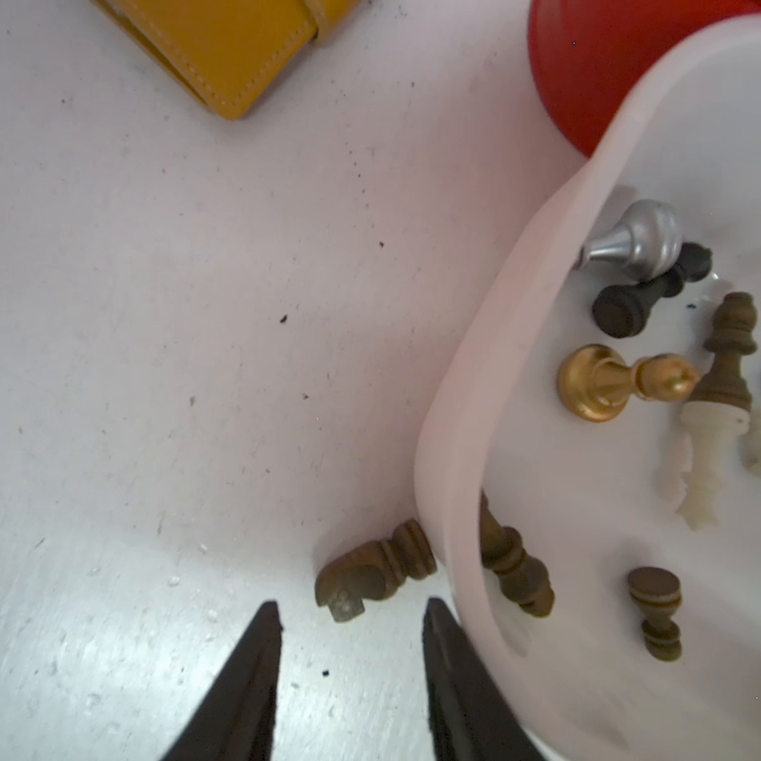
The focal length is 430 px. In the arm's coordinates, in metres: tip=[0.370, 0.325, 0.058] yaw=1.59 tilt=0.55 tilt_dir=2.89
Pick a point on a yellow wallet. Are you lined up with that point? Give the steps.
Yellow wallet: pixel (222, 43)
Going straight down, the gripper lands at: (336, 556)
Error right in the image ≈ -0.038 m
Error up in the image ≈ 0.148 m
Image right, in the arm's axes = (cos(yaw), sin(yaw)) = (cos(1.59), sin(1.59)) = (-0.019, 1.000)
Image up, in the arm's axes = (-sin(yaw), cos(yaw)) = (-1.000, -0.019)
Move = error right × image right + error up × image up = -0.038 × (-0.019, 1.000) + 0.148 × (-1.000, -0.019) = (-0.147, -0.041) m
New position = tip + move = (0.370, 0.325) + (-0.147, -0.041) = (0.223, 0.284) m
Length of the move = √((-0.147)² + (-0.041)²) = 0.153 m
Lined up (within 0.02 m)? 0.153 ≥ 0.02, so no
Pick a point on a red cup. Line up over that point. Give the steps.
Red cup: pixel (598, 43)
Going straight down, the gripper lands at: (336, 556)
Error right in the image ≈ 0.077 m
Error up in the image ≈ 0.150 m
Image right, in the arm's axes = (cos(yaw), sin(yaw)) = (cos(1.59), sin(1.59)) = (-0.019, 1.000)
Image up, in the arm's axes = (-sin(yaw), cos(yaw)) = (-1.000, -0.019)
Move = error right × image right + error up × image up = 0.077 × (-0.019, 1.000) + 0.150 × (-1.000, -0.019) = (-0.151, 0.074) m
New position = tip + move = (0.370, 0.325) + (-0.151, 0.074) = (0.219, 0.399) m
Length of the move = √((-0.151)² + 0.074²) = 0.168 m
Already lined up (within 0.02 m)? 0.168 ≥ 0.02, so no
